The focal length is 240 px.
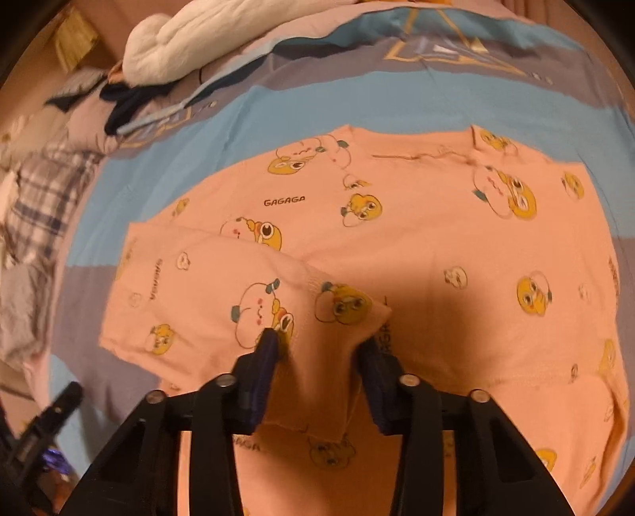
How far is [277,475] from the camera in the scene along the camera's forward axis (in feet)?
0.323

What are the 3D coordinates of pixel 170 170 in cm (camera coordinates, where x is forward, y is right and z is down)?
(24.9, -18.4, -13.0)

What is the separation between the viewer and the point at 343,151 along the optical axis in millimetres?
176

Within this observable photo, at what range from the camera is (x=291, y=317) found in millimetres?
123

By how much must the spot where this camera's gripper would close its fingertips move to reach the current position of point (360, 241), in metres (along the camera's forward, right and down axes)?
(0.013, 0.025, -0.055)

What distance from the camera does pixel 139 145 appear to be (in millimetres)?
379

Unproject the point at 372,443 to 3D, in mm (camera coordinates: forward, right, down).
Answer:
(97, 27, 83)

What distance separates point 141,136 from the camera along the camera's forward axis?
15.62 inches

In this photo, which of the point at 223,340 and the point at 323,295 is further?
the point at 223,340

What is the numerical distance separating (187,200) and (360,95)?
211 millimetres

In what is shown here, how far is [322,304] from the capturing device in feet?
0.353

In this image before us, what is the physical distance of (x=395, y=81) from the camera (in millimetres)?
209

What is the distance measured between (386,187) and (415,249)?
5.0cm

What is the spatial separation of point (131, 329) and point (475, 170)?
0.899ft

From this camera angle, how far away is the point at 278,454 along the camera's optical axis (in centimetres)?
10.4

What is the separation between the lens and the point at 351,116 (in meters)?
0.198

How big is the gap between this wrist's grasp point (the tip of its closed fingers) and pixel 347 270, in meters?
0.042

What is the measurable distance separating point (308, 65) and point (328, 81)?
0.090 m

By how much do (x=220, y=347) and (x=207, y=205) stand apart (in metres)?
0.125

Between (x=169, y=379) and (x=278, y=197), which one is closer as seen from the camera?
(x=169, y=379)

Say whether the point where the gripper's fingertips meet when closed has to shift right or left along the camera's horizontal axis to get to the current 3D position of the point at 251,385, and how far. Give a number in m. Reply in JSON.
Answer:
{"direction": "left", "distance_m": 0.022}

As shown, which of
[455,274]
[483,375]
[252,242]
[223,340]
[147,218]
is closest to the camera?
[483,375]

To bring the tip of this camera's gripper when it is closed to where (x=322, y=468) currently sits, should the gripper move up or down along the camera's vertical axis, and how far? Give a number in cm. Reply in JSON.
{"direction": "down", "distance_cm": 6.3}

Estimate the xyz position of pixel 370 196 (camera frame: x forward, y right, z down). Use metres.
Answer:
(0.153, 0.035, -0.050)

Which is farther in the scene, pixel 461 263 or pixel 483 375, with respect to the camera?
pixel 461 263

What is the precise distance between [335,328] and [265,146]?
0.190 m

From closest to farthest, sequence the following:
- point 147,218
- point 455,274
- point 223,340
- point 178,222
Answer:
point 455,274 < point 223,340 < point 178,222 < point 147,218
